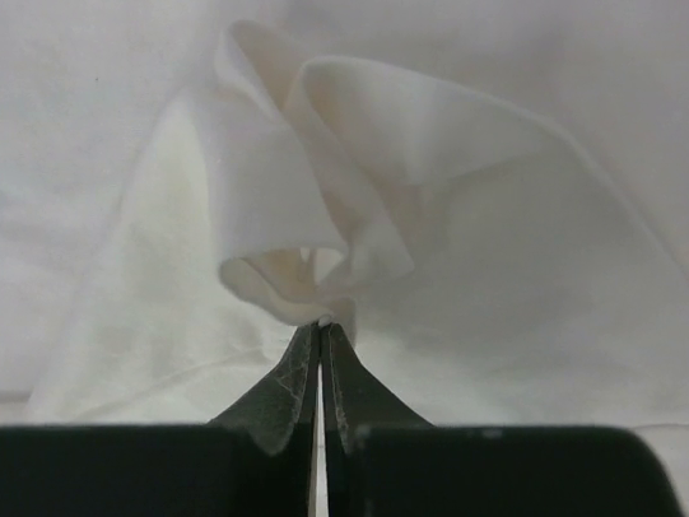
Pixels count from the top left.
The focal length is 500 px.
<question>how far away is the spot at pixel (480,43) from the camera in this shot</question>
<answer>118 mm</answer>
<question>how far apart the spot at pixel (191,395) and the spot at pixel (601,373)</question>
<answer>138 mm</answer>
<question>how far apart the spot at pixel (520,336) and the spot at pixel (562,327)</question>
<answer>11 mm</answer>
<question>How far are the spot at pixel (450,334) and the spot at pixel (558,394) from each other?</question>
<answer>37 mm</answer>
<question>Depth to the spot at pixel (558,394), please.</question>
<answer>150 mm</answer>
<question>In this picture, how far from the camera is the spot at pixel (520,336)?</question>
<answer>144 mm</answer>
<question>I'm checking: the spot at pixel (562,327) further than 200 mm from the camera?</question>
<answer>no</answer>
